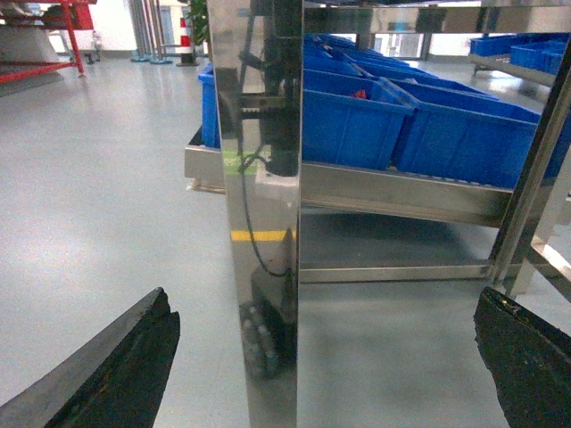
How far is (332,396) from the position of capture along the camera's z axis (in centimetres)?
69.5

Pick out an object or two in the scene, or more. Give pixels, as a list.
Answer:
- steel post (264, 214)

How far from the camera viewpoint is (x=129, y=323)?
0.266ft

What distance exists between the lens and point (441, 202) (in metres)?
0.883

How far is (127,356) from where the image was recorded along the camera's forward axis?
76 millimetres

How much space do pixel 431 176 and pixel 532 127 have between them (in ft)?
0.830

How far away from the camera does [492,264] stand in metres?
0.935

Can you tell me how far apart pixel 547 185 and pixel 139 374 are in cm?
88.3

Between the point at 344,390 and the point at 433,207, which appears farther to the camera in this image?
the point at 433,207

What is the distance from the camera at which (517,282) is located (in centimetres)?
86.1

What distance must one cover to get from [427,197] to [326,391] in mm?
502

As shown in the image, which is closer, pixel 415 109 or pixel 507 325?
pixel 507 325

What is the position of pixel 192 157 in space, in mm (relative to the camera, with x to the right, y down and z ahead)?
(-222, -145, 806)

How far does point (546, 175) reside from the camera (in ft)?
2.470

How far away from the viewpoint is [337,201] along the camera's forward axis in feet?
2.849

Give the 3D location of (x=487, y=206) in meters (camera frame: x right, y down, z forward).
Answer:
(0.489, -0.039, 0.892)

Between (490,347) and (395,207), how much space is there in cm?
82.0

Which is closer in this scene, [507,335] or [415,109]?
[507,335]
